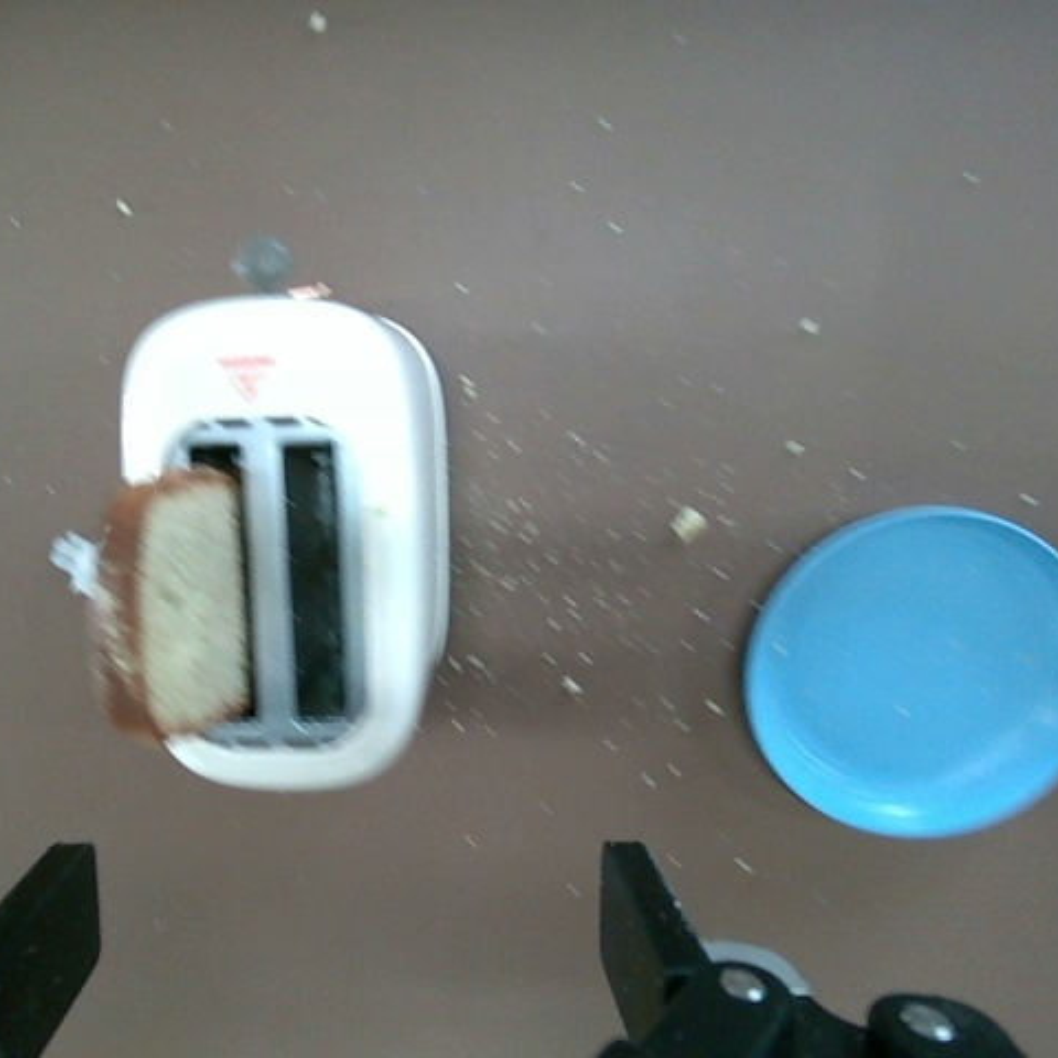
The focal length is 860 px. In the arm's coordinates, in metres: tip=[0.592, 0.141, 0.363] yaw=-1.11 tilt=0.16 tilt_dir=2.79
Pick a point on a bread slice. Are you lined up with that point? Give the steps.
Bread slice: at (170, 596)
Spot straight below the gripper: (458, 520)
Gap right in the image ≈ -0.097 m
Gap up in the image ≈ 0.010 m, after correcting for the viewing angle (in raw pixels, the point is below the landing spot)
Image right, in the arm's axes = (cos(yaw), sin(yaw)) = (cos(-1.11), sin(-1.11)) = (0.445, -0.896)
Image up, in the arm's axes = (-sin(yaw), cos(yaw)) = (0.896, 0.445)
Move = gap right · image right + gap up · image up = -0.097 · (0.445, -0.896) + 0.010 · (0.896, 0.445) = (-0.034, 0.091) m
Target = tip + move = (0.592, 0.141) + (-0.034, 0.091) = (0.558, 0.232) m
Distance to move = √((-0.034)² + 0.091²) = 0.097 m
Lined up (within 0.02 m)? 0.097 ≥ 0.02, so no
